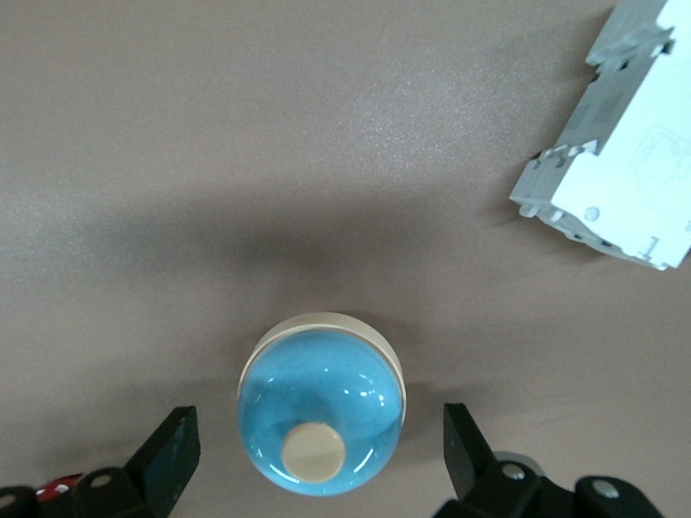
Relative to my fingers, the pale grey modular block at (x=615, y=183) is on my right.
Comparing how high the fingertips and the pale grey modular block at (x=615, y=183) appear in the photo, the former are lower.
